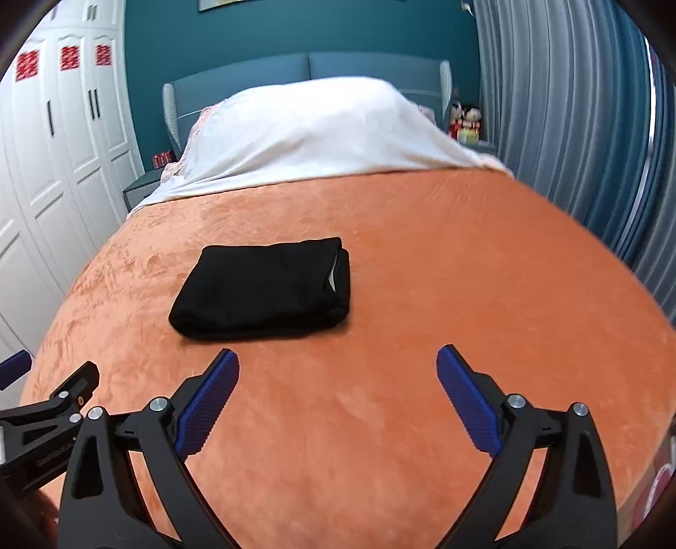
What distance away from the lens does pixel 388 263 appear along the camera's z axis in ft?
1.617

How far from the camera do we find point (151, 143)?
144.2cm

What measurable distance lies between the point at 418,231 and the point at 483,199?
1.202 ft

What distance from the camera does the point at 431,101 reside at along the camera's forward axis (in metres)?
1.396

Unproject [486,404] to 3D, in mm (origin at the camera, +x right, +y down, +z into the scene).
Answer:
(52, 45, 71)

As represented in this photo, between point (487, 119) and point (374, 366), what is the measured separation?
2127mm

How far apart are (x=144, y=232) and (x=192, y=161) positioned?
1.665 ft

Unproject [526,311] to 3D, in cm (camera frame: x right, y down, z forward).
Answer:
(33.7, 6.6, 36.9)

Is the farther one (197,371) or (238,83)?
(238,83)

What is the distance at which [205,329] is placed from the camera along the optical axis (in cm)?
34.6

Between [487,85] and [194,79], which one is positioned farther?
[487,85]

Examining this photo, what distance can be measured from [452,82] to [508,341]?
202.0 centimetres

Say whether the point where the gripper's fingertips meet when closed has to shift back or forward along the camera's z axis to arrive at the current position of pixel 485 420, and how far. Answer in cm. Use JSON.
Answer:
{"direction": "back", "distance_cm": 6.2}

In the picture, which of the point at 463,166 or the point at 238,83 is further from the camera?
the point at 238,83

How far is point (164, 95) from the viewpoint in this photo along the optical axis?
110.4 centimetres

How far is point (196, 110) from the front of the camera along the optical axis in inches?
48.41

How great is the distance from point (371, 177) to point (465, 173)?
431mm

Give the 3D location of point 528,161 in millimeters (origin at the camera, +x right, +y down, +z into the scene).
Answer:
(1216, -719, 1192)

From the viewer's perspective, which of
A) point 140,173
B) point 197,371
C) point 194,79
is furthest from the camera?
point 140,173

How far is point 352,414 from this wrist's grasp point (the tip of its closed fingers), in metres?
0.194

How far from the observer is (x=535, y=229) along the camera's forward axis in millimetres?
588

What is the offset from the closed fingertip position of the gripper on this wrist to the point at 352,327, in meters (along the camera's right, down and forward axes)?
(0.023, 0.040, 0.250)

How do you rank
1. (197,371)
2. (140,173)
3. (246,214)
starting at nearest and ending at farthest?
(197,371) < (246,214) < (140,173)

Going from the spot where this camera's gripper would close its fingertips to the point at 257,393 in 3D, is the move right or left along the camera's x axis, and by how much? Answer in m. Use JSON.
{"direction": "left", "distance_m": 0.101}

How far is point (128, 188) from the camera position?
1.345m

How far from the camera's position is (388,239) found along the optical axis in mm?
558

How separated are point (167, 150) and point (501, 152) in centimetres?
246.8
